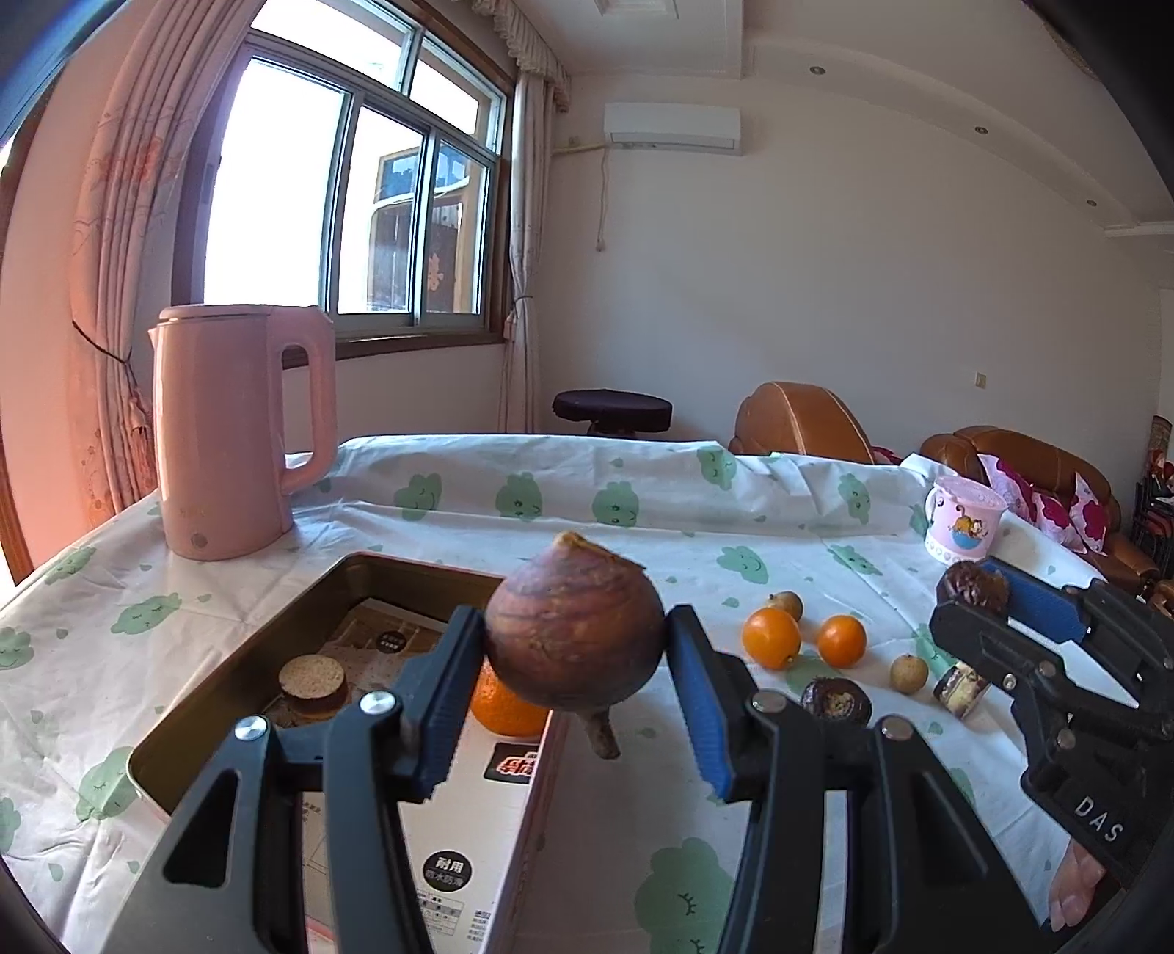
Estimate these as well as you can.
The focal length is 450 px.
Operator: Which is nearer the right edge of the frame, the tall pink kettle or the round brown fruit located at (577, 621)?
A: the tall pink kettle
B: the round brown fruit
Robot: B
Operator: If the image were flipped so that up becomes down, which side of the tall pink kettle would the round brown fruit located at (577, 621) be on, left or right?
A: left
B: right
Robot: B
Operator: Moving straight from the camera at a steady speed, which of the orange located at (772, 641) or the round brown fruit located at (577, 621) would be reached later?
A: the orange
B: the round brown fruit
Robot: A
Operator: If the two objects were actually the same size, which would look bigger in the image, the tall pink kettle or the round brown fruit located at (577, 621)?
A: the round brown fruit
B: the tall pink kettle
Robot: A
